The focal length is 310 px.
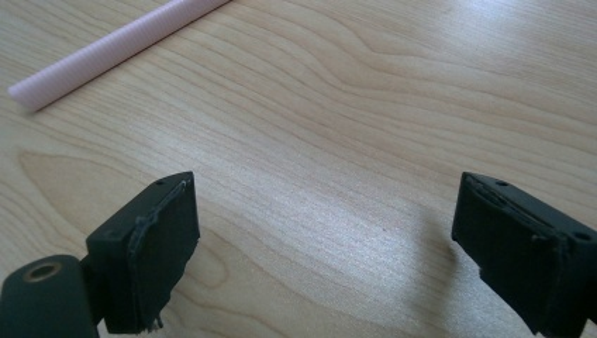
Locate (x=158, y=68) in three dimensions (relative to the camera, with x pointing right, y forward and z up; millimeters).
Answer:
(-67, 146, 48)

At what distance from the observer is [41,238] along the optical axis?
0.110 metres

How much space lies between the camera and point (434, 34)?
15.2 centimetres

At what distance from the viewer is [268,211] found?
113 millimetres

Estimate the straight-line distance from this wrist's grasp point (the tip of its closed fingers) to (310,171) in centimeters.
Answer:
1.0

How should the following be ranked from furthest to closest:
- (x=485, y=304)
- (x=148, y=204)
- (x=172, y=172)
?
(x=172, y=172) → (x=485, y=304) → (x=148, y=204)

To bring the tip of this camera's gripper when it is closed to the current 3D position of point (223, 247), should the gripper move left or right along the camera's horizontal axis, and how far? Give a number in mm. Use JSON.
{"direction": "left", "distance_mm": 35}

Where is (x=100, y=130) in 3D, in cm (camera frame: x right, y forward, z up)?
(-8.5, 13.1, 1.6)

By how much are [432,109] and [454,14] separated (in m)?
0.065

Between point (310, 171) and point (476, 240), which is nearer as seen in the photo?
point (476, 240)

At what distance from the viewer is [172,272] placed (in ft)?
0.239

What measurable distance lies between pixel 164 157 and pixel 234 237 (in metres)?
0.046

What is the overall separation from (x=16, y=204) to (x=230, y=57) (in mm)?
106

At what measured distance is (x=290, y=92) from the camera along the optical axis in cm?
13.8

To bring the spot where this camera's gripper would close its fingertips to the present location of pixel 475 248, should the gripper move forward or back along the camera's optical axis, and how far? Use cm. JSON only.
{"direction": "back", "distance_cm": 3.2}

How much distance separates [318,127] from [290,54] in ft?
0.145

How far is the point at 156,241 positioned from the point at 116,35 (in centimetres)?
12.0

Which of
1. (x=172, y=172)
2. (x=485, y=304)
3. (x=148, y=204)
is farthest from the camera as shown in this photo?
(x=172, y=172)

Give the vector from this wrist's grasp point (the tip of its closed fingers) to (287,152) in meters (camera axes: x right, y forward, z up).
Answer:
(-0.013, 0.011, 0.013)

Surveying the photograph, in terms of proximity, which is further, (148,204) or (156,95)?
(156,95)

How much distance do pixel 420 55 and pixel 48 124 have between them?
171 millimetres

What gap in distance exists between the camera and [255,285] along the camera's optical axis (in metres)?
0.102

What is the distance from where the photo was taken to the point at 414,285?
0.330ft

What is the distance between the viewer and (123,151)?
12.6 cm

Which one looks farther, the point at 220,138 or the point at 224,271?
the point at 220,138

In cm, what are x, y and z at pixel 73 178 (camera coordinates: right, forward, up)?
(-8.9, 12.1, -0.4)

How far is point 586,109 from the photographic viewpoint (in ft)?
0.427
